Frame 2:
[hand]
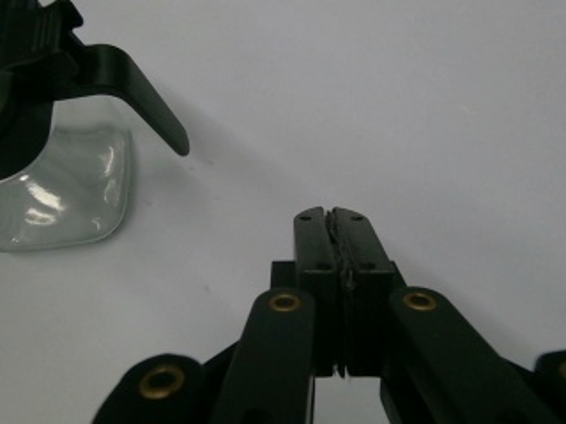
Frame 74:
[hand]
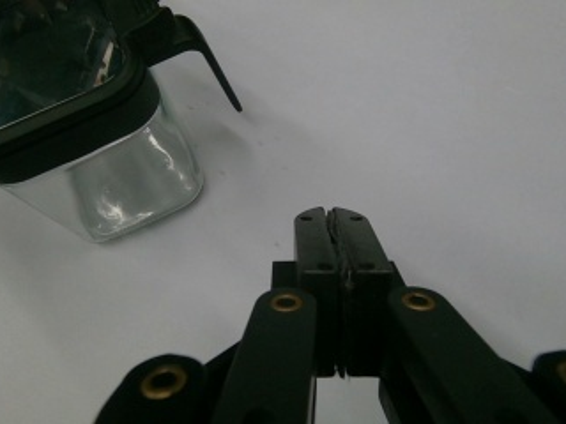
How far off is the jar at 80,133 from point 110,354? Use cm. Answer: about 10.2 centimetres
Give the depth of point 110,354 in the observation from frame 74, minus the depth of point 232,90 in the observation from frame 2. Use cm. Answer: -3.7 centimetres
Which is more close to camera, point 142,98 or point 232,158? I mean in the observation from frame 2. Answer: point 142,98
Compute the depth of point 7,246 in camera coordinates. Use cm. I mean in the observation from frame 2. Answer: about 18.3 centimetres
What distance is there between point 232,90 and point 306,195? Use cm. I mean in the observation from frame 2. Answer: about 7.5 centimetres
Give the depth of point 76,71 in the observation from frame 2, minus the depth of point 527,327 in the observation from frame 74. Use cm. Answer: -3.3 centimetres
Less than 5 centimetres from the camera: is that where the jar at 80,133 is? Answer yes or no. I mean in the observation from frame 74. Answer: no
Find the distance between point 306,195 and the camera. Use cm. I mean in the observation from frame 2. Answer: about 18.8 centimetres
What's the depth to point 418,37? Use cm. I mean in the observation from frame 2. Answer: about 22.2 centimetres
